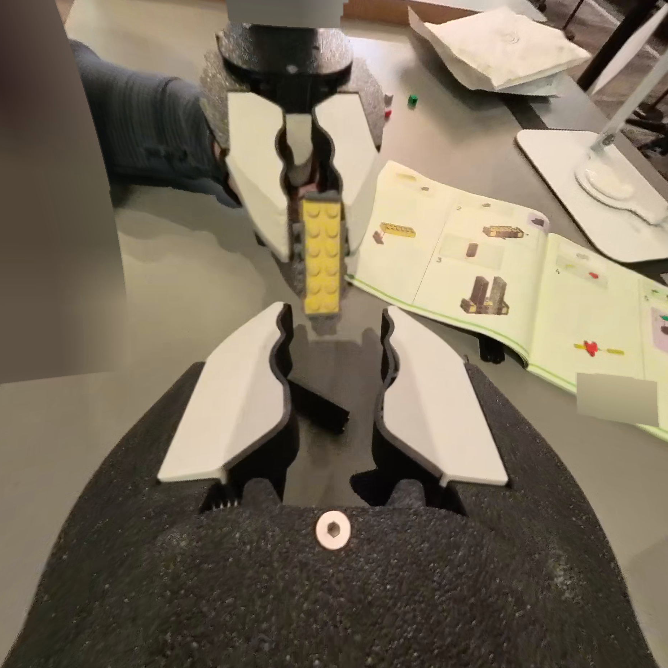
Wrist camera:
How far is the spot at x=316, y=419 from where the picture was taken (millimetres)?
191 millimetres

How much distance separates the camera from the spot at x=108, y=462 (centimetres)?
6.4 centimetres

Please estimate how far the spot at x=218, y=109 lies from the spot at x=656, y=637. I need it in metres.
0.380 metres

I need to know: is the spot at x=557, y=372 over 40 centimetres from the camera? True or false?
False

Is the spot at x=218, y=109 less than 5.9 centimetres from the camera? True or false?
False

